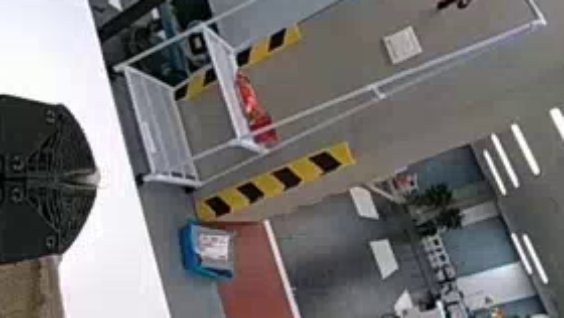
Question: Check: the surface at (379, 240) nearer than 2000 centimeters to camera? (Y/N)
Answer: Y

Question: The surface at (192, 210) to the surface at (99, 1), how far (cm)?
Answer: 109.2 centimeters

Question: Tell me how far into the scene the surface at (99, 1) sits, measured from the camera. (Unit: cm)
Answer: 202.3 centimeters

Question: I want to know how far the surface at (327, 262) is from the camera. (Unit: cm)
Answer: 395.9 centimeters

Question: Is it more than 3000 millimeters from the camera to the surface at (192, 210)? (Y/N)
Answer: N

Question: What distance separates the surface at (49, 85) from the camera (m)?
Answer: 0.363 meters

